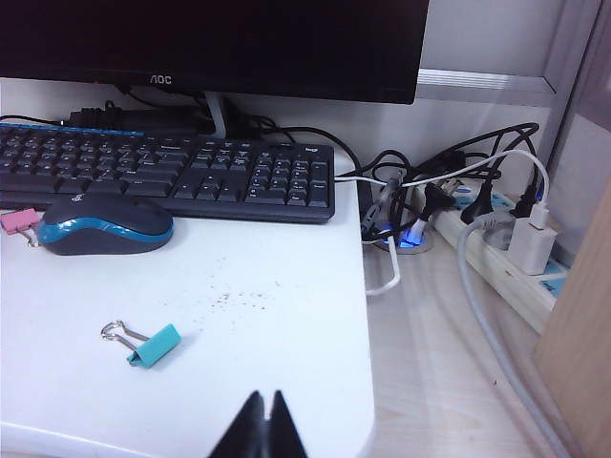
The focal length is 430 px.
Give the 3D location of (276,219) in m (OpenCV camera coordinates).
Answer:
(-0.032, -0.007, 0.395)

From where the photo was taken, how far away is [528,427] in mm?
290

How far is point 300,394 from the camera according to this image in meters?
0.233

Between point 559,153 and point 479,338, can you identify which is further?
point 559,153

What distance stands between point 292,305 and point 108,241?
0.490ft

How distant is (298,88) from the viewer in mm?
468

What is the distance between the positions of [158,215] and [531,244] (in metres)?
0.317

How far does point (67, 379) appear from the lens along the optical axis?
23.3 centimetres

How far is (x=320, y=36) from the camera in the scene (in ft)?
1.441

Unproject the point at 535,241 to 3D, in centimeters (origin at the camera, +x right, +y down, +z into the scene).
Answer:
(19.2, 1.2, 37.5)

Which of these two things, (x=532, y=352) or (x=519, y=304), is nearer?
(x=532, y=352)

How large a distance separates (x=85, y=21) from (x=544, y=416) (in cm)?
54.4

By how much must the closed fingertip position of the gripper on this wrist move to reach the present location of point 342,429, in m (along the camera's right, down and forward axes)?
(0.024, 0.063, 0.120)

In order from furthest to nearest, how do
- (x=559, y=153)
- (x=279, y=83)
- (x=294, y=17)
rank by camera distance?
(x=559, y=153), (x=279, y=83), (x=294, y=17)

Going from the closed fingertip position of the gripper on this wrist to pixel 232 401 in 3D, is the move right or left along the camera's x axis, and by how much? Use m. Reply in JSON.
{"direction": "left", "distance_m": 0.032}

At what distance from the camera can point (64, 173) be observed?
0.406m

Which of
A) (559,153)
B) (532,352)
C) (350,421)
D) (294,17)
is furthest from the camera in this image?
(559,153)

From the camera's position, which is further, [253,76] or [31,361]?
[253,76]

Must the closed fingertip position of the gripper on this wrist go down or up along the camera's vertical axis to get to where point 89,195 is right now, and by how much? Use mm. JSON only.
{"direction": "up", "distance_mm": 62}

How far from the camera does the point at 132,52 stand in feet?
1.517

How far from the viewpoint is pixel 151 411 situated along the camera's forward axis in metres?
0.218

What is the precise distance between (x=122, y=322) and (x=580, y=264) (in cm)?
30.1

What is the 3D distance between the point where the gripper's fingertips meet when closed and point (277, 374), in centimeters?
15.5

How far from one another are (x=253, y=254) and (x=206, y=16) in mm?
257

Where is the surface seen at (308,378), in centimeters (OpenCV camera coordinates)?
(-0.1, 8.4, 24.3)

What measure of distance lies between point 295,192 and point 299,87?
133mm

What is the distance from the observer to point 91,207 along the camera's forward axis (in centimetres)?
32.8
